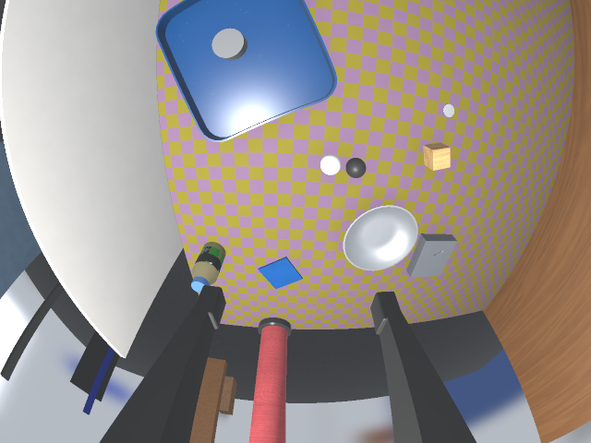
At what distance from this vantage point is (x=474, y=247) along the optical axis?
17.74 inches

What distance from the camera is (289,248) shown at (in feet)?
1.463

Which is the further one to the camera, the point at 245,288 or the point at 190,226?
the point at 245,288

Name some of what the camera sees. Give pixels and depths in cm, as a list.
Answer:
- tray (253, 78): 28.6 cm
- bowl (380, 237): 42.7 cm
- cylinder (229, 44): 23.7 cm
- tile (280, 272): 47.4 cm
- ball (330, 164): 32.7 cm
- bottle (208, 266): 38.3 cm

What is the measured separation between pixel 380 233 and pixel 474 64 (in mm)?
373

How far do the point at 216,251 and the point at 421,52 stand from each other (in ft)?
1.648

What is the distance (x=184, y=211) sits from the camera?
15.90 inches

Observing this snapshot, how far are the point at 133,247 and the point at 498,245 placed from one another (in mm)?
1018

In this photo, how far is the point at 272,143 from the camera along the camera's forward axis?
1.119ft

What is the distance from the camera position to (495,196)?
14.83 inches

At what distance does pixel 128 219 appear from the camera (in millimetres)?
526

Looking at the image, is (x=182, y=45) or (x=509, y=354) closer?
(x=182, y=45)

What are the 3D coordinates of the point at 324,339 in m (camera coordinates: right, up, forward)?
(0.275, -1.115, 1.980)

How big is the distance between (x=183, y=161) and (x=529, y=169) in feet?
2.457

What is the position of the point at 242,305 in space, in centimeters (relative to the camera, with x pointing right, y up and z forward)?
(-13.3, -21.2, 54.3)

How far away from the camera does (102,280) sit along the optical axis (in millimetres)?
410

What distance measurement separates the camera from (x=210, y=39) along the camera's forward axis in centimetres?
24.8

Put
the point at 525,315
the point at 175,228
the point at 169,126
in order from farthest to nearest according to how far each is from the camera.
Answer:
the point at 175,228, the point at 525,315, the point at 169,126
